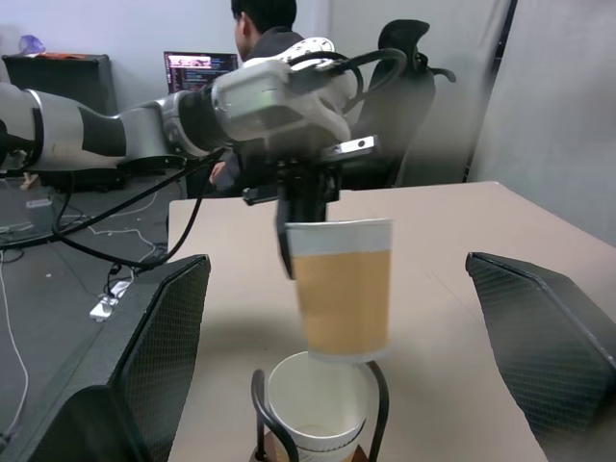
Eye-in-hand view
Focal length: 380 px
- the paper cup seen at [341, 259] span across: 0.063 meters.
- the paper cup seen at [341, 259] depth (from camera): 0.242 meters.
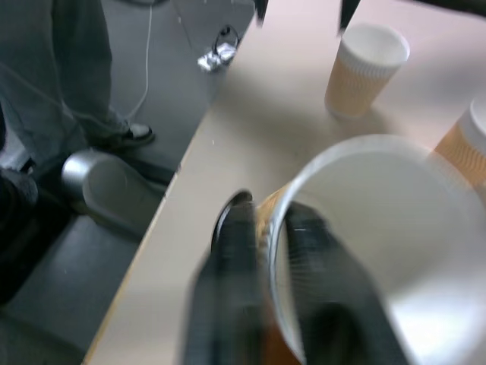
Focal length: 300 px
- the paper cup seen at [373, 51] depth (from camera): 0.299 meters.
